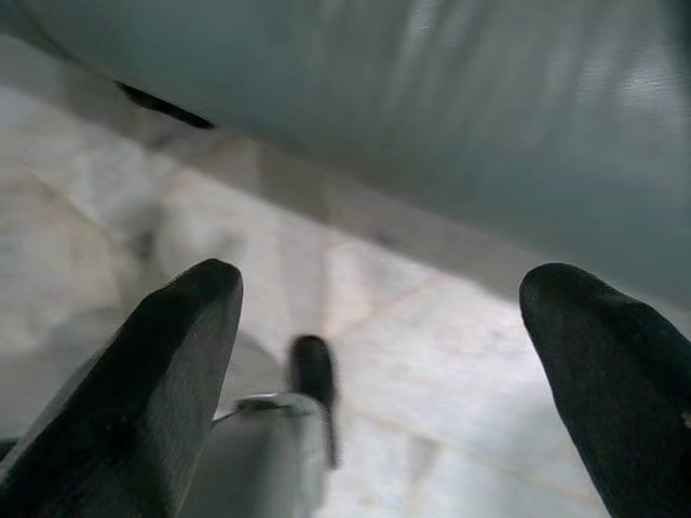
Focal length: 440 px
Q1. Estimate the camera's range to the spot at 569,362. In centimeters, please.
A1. The range from the camera to the spot at 569,362 is 8.5 cm.

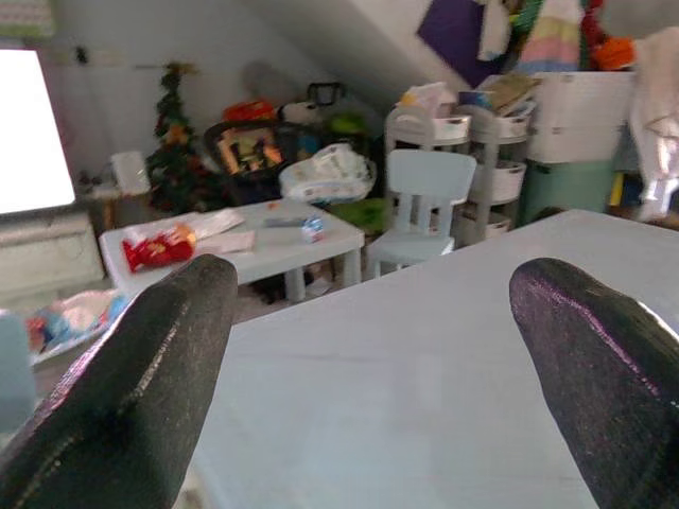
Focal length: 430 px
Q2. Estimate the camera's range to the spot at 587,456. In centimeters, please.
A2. The range from the camera to the spot at 587,456 is 7.6 cm.

